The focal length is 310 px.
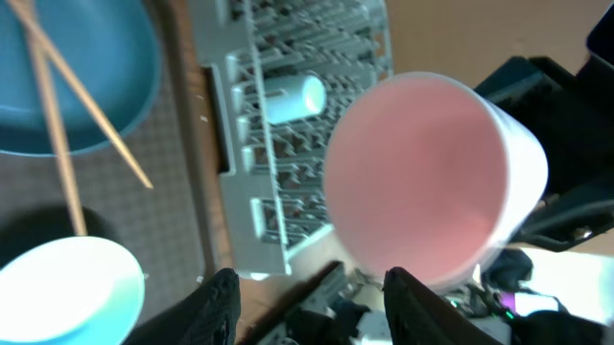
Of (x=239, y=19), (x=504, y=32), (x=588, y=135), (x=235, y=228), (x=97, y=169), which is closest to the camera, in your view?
(x=588, y=135)

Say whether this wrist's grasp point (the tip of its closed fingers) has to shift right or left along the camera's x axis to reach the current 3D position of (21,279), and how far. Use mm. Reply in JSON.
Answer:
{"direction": "left", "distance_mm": 242}

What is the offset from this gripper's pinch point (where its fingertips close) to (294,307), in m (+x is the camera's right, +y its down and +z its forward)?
(-0.027, 0.212, 0.474)

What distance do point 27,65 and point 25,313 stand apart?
21.8 centimetres

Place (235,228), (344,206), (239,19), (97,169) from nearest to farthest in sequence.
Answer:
(344,206)
(97,169)
(239,19)
(235,228)

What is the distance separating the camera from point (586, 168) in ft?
0.556

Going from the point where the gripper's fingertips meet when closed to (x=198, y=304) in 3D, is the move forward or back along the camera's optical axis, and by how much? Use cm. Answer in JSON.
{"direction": "back", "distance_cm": 2.6}

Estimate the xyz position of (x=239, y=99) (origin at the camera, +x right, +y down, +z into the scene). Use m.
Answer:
(-0.091, -0.096, 0.405)

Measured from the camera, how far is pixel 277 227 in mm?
425

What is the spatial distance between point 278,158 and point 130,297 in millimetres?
301

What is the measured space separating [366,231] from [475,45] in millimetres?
839

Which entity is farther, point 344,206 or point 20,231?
point 20,231

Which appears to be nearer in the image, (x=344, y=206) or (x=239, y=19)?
(x=344, y=206)

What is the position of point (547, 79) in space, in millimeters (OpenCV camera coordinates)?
(140, -56, 182)

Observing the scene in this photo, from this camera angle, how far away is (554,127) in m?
0.178

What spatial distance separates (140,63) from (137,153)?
0.099 metres

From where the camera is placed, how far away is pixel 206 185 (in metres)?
0.430

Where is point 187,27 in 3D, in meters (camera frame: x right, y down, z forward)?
(-0.161, -0.193, 0.409)

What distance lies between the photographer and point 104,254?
291 mm

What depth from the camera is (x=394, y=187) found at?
12.4 cm

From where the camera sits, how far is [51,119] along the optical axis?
254 mm

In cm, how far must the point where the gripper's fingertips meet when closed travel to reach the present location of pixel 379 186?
5.1

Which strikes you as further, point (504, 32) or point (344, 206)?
point (504, 32)

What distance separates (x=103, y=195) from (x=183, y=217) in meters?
0.099

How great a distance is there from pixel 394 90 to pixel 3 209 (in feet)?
1.092

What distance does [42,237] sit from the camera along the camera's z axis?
0.282 metres

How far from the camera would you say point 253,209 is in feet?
1.398
